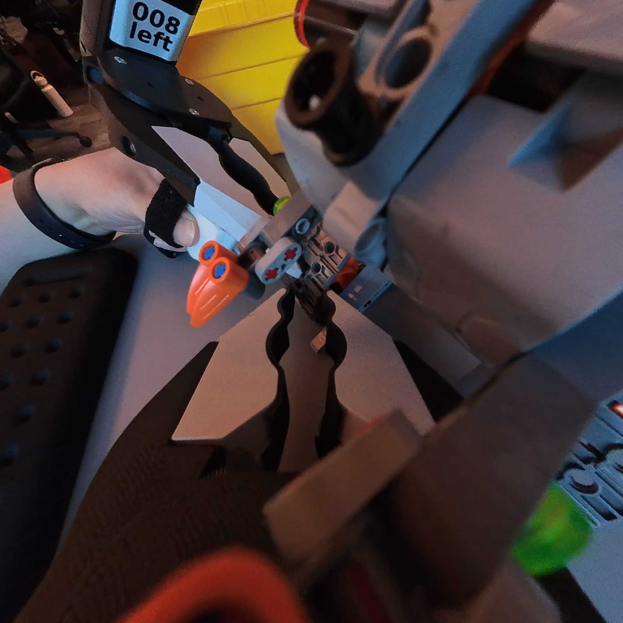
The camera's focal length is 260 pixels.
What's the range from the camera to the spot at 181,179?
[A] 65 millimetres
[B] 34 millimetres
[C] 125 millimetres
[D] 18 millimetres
C
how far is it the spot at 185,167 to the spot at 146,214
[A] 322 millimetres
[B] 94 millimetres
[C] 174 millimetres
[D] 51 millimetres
D
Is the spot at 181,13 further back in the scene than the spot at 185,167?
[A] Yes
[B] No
A
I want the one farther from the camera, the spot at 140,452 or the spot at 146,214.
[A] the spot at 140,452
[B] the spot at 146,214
B
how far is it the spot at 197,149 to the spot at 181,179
25 millimetres
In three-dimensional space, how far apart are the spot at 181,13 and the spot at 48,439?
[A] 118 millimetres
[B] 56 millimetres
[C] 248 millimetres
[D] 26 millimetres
C
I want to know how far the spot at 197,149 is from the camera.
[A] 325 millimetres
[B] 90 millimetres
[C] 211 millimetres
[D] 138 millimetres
D
